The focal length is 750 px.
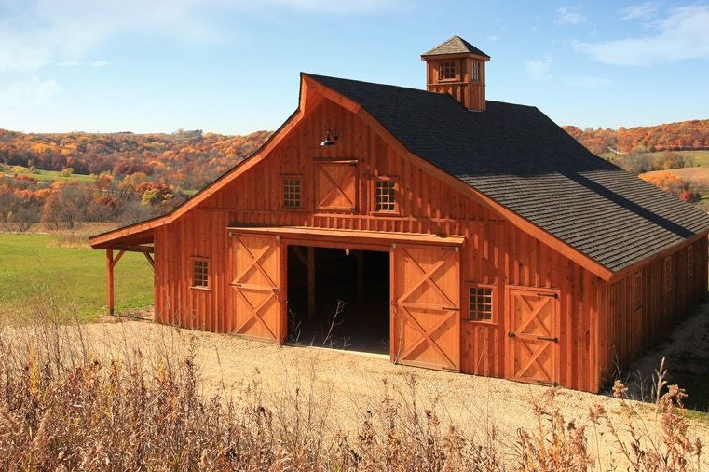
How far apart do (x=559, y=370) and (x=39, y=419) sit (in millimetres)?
12811

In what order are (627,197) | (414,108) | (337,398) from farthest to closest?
(627,197), (414,108), (337,398)

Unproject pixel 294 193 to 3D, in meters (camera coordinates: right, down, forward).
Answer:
(-1.52, -1.10, 18.93)

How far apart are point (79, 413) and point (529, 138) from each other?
22.9 m

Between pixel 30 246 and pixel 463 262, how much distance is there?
26948 millimetres

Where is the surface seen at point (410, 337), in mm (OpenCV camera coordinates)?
(1235, 2256, 17432)

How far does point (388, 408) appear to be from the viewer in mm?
6188

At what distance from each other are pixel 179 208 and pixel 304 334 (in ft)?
15.9

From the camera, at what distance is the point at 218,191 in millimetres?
19656

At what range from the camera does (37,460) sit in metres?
3.72

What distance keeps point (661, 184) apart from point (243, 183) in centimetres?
6153

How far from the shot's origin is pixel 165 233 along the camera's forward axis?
67.6ft

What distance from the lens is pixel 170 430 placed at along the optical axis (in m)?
5.16

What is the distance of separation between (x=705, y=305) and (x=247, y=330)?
659 inches

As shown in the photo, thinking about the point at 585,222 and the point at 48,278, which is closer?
the point at 585,222

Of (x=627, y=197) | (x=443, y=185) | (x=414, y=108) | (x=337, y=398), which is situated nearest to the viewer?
(x=337, y=398)

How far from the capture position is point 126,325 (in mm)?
19806

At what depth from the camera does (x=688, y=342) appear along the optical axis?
21259 millimetres

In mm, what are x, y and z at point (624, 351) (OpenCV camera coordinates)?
(6029, 2537, 17680)

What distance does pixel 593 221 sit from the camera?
18663 millimetres

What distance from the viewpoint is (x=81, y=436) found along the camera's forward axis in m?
4.83

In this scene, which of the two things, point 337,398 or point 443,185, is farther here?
point 443,185

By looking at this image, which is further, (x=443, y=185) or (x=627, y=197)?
(x=627, y=197)
